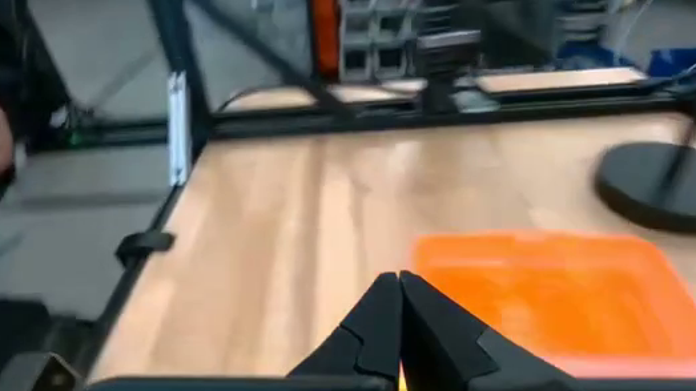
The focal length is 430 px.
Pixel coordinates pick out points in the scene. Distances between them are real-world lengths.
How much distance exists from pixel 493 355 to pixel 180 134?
592 mm

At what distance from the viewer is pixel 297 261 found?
0.440 meters

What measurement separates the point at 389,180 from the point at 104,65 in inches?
114.71

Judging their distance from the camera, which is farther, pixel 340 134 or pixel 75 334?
pixel 340 134

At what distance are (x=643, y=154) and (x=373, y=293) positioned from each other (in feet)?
1.795

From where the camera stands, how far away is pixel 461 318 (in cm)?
7.7

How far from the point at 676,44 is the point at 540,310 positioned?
10.788ft

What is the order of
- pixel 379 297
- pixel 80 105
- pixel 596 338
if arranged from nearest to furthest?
pixel 379 297, pixel 596 338, pixel 80 105

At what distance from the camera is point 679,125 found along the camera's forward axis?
604mm

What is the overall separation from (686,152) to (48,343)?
629mm

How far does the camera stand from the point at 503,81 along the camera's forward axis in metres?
0.745

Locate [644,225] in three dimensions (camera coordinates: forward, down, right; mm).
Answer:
(444, 31, 311)

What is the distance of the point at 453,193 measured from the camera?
51.4 cm

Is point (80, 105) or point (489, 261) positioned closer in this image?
point (489, 261)

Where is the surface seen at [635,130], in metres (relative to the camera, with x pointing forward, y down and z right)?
(0.600, -0.090, 0.404)

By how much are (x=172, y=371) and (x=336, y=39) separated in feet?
7.749

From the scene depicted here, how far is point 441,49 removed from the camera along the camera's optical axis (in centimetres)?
40.4

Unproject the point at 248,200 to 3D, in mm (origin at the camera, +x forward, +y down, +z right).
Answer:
(534, 6, -123)

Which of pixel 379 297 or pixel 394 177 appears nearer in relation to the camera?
pixel 379 297

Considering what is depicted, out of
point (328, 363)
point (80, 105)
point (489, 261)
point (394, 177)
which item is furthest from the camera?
point (80, 105)

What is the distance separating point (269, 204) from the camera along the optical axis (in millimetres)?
523

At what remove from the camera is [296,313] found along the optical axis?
0.385m

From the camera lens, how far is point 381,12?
222.7 cm
